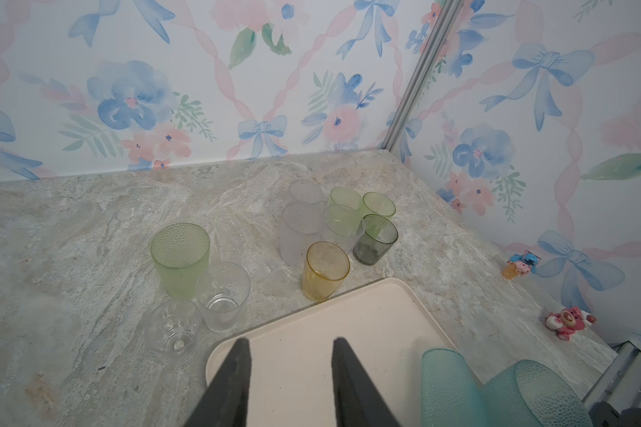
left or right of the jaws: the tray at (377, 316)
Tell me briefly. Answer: Right, judging by the image.
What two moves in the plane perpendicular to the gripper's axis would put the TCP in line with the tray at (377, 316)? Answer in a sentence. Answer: Move 6 inches right and 11 inches down.
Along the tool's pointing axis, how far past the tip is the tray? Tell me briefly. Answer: Estimated 10 inches.
